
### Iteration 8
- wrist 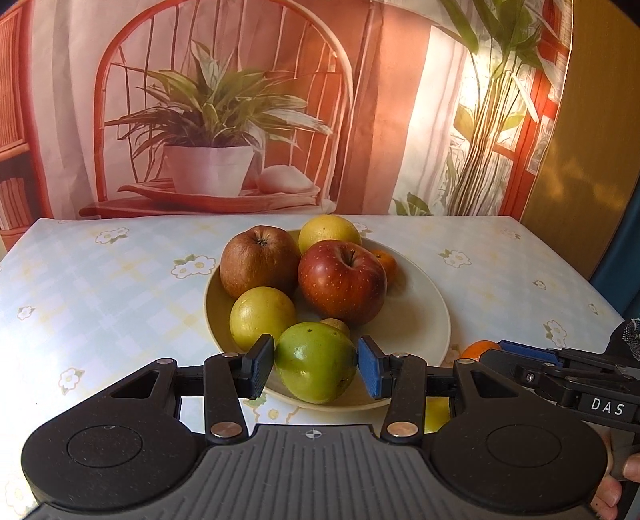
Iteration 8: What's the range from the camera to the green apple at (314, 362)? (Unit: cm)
13.9 cm


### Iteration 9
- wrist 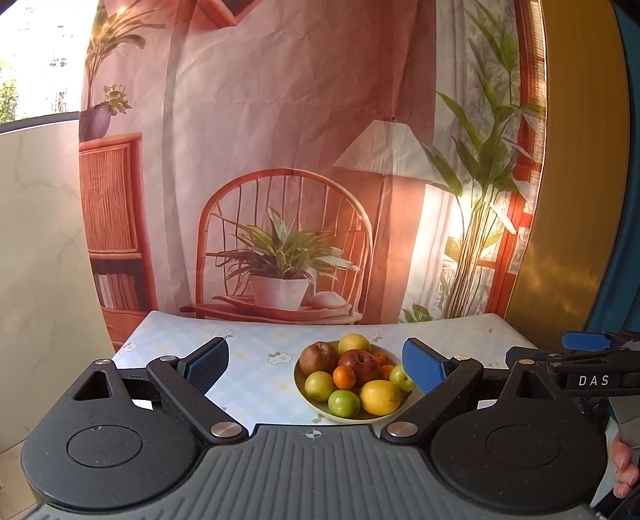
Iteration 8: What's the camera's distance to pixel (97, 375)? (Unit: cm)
16.8 cm

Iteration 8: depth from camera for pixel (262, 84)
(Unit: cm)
35.5 cm

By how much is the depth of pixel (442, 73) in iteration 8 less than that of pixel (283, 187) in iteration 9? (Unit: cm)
22.5 cm

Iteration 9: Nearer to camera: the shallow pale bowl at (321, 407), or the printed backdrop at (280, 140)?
the shallow pale bowl

